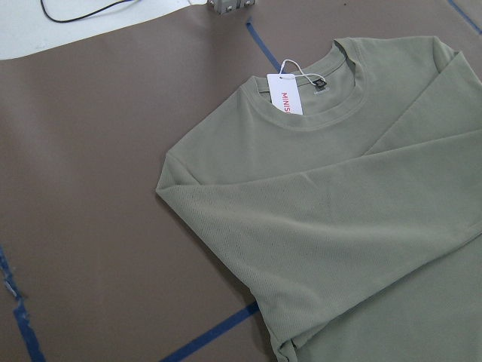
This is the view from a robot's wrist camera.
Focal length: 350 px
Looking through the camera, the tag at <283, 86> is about 48 cm away.
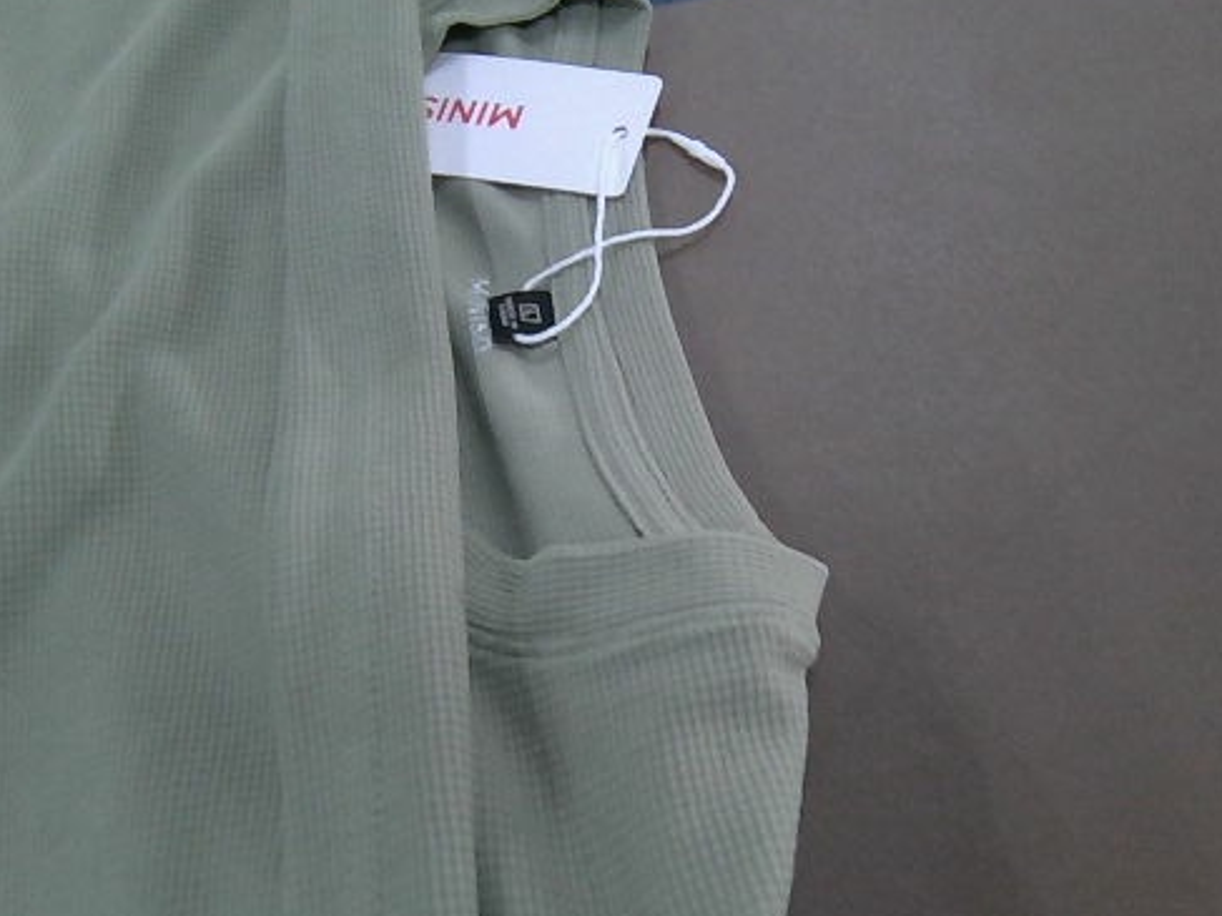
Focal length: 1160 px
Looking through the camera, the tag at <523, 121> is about 29 cm away.
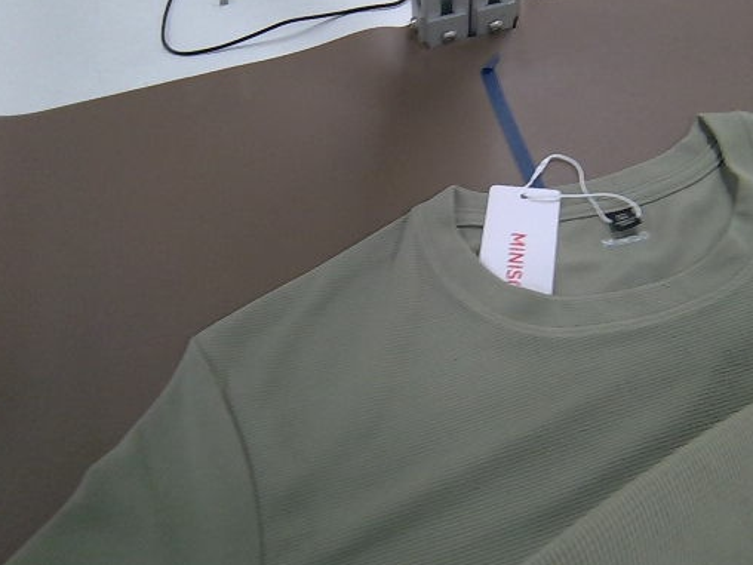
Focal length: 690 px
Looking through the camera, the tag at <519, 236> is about 38 cm away.
